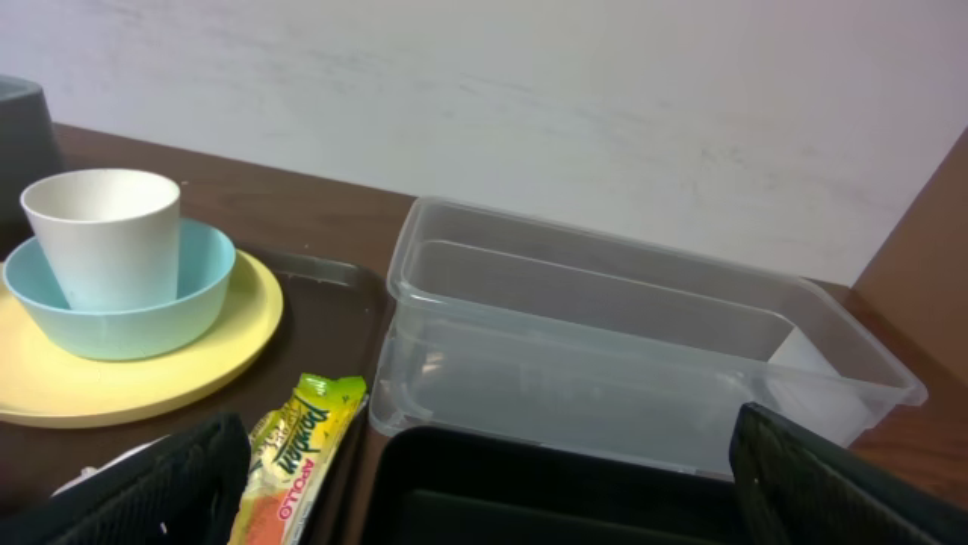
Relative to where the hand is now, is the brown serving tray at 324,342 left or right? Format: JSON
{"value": "left"}
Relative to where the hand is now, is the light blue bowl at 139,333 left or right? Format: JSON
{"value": "left"}
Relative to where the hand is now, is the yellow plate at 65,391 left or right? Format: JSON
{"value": "left"}
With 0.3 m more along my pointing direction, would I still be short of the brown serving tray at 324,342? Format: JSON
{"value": false}
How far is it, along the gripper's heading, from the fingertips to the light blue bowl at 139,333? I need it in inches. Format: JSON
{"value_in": 6.4}
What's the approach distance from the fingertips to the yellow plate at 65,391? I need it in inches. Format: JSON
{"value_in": 5.6}
